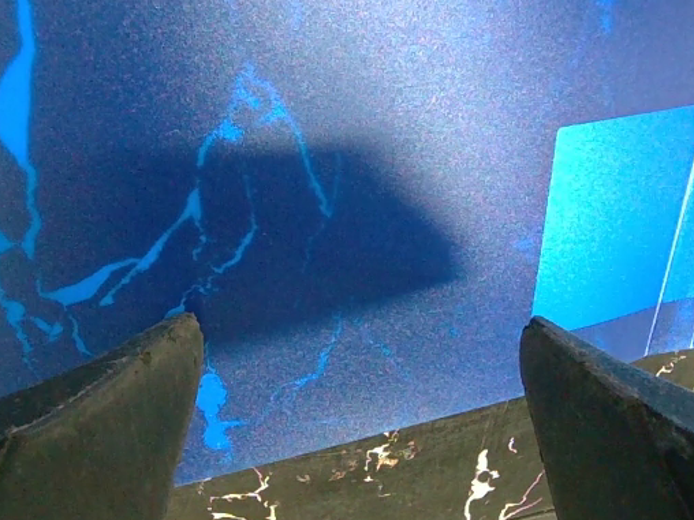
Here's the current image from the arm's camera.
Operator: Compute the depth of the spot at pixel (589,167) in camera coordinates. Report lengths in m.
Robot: Approximately 0.163 metres.
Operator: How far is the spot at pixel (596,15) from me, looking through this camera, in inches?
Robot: Roughly 5.6 inches.
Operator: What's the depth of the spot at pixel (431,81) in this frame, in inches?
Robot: Depth: 5.4 inches.
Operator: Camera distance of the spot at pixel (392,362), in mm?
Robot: The spot at pixel (392,362) sits about 178 millimetres away.
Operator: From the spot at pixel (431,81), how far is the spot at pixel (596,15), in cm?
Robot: I get 4.5 centimetres.
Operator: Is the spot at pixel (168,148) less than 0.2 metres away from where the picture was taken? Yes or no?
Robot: Yes.
